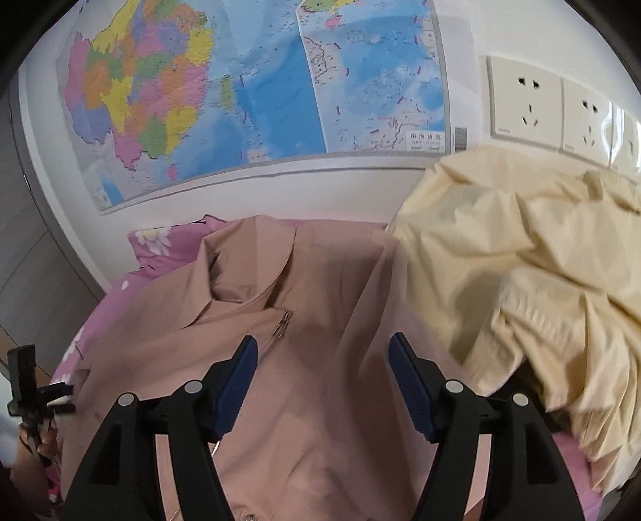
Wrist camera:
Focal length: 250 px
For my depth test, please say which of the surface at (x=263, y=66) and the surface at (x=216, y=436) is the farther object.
surface at (x=263, y=66)
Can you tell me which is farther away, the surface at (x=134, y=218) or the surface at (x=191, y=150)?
surface at (x=134, y=218)
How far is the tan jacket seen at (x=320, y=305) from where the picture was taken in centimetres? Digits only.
28.2
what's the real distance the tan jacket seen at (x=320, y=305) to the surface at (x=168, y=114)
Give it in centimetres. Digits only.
35.0
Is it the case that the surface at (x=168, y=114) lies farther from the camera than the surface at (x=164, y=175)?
no
